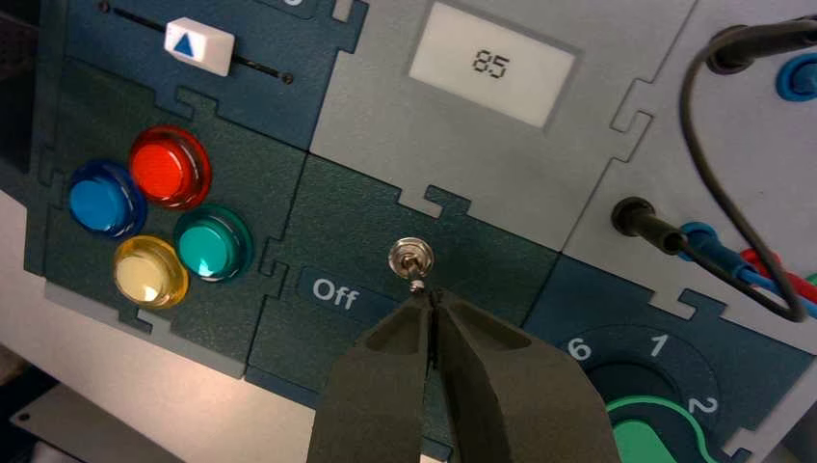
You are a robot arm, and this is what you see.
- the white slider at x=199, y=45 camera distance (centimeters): 13.0
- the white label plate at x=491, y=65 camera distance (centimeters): 13.5
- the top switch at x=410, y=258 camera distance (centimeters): 15.5
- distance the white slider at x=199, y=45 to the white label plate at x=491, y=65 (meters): 0.094
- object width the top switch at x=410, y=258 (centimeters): 1.8
